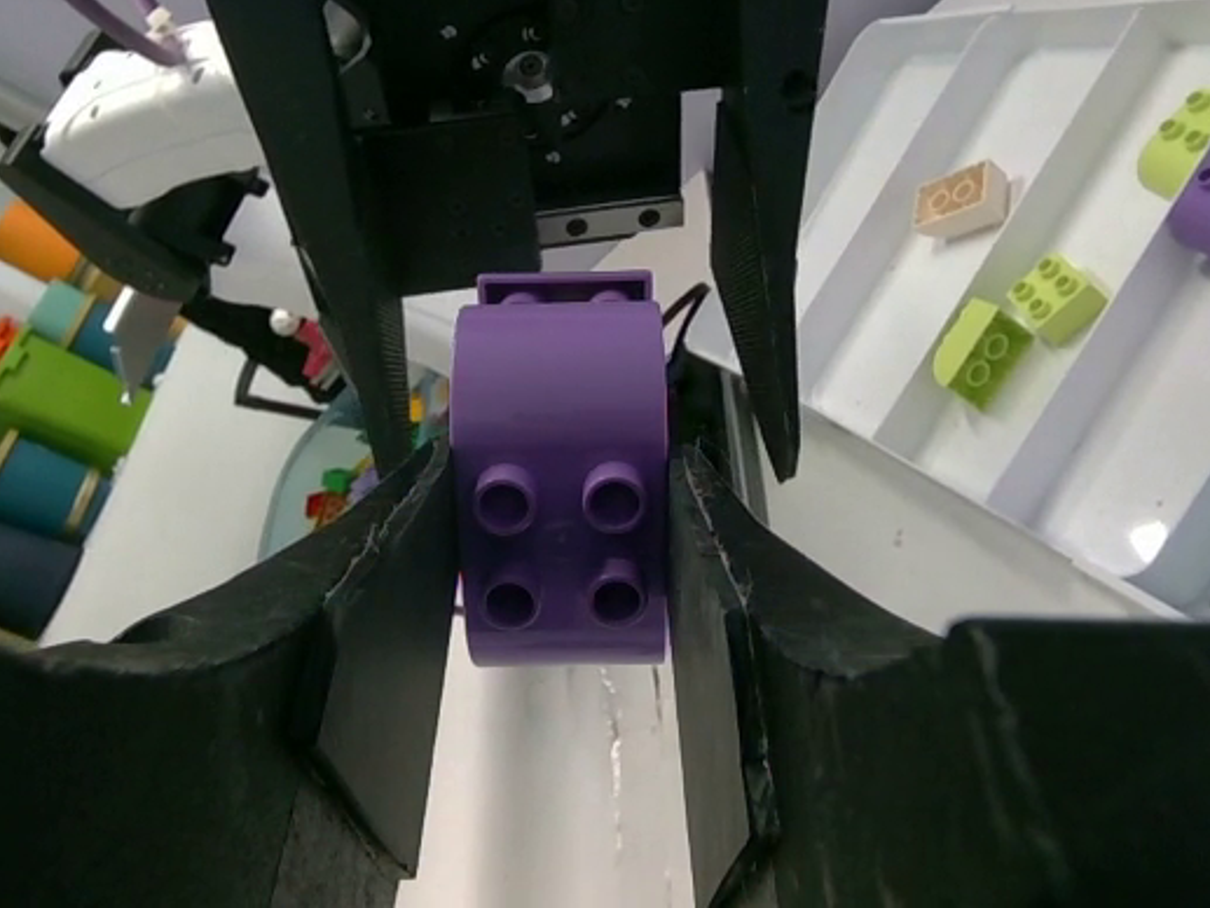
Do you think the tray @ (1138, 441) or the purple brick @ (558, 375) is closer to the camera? purple brick
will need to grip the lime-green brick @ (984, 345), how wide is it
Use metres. 0.038
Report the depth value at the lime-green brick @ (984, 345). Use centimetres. 45.5
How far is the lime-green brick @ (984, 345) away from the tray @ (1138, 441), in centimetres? 8.5
